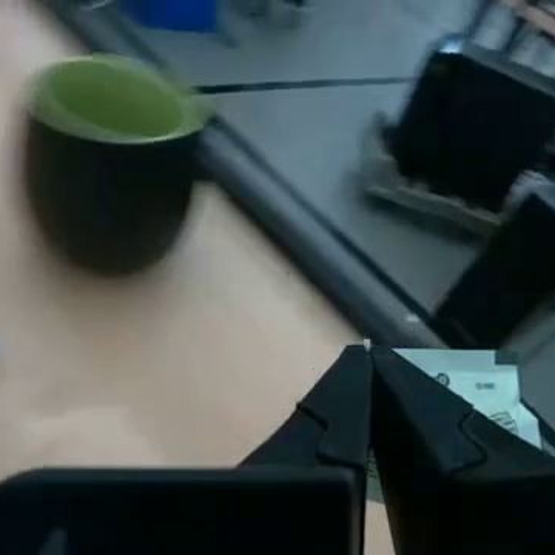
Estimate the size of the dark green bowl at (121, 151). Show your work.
Actual span ≈ 12.5 cm
Edge pixels: (99, 271), (123, 58)
Span in pixels = √((123 − 99)² + (271 − 58)²) = 214 px
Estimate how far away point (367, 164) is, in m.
2.213
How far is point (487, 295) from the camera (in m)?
1.560
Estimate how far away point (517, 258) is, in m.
1.456
